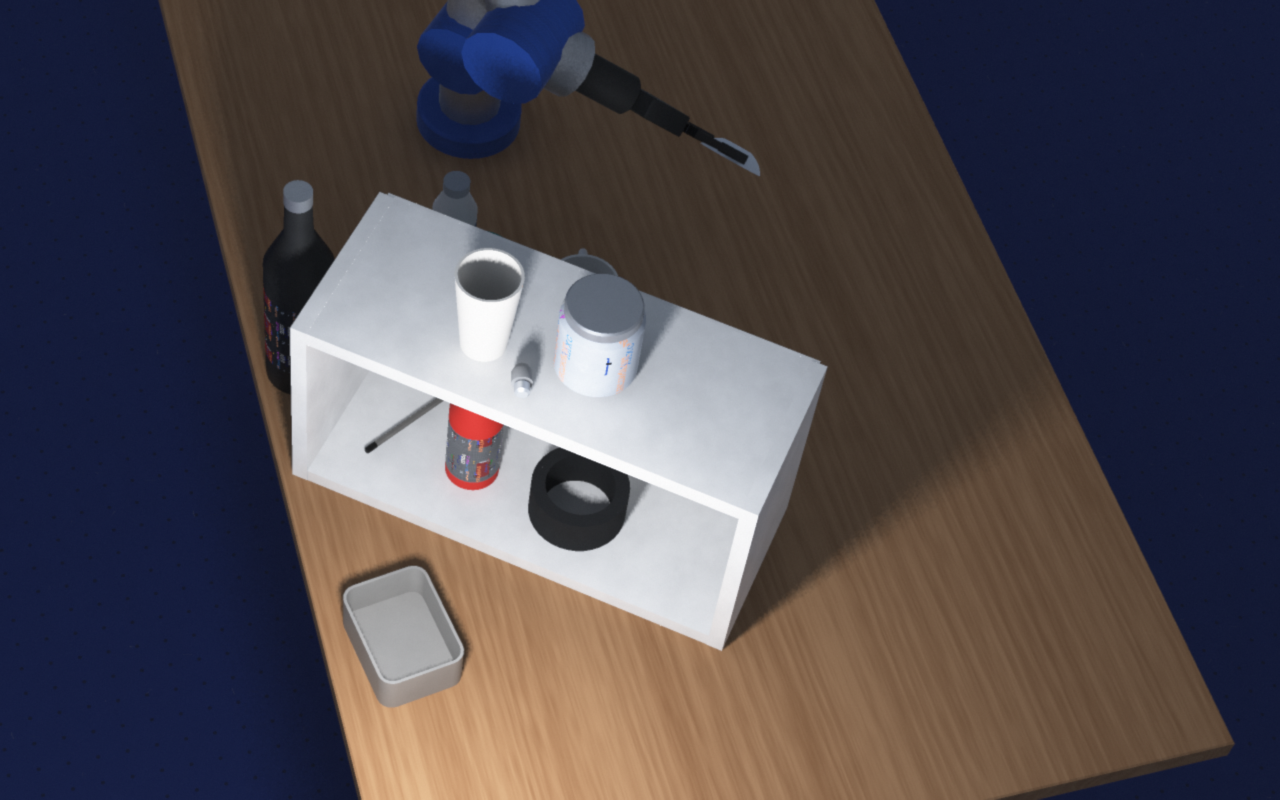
1. The cup seen at (x=487, y=301) is how far from the camera? In metres, please. Use a full sentence.
In camera coordinates, the cup seen at (x=487, y=301) has a depth of 2.27 metres.
2. What depth does the camera see the pencil seen at (x=402, y=425) at? In metres, please. Use a full sentence.
The scene depth at the pencil seen at (x=402, y=425) is 2.59 metres.
3. What's the depth of the plug seen at (x=522, y=379) in this frame? In metres, please. Use a full sentence.
From where the picture was taken, the plug seen at (x=522, y=379) is about 2.33 metres away.
